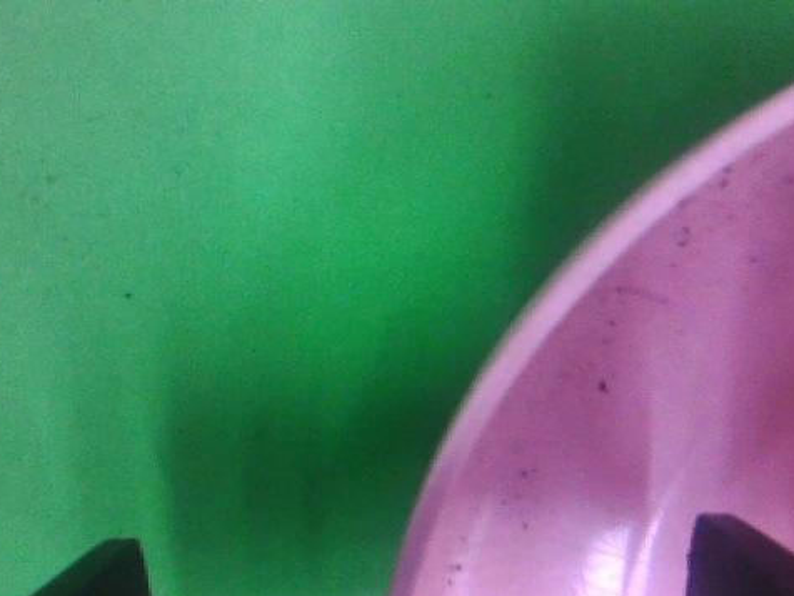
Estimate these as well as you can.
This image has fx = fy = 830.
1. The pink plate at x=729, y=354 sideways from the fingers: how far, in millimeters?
Right: 49 mm
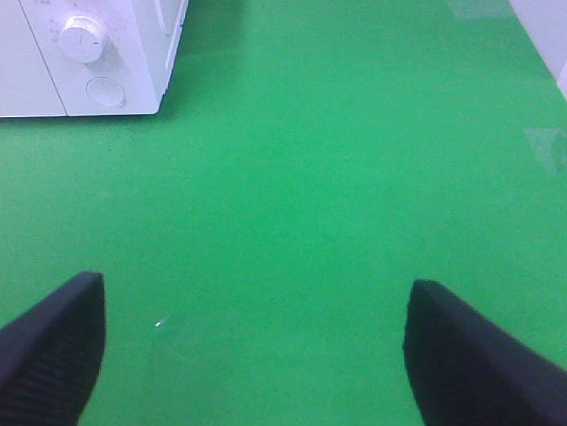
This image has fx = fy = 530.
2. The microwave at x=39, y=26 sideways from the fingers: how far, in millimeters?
Left: 178 mm
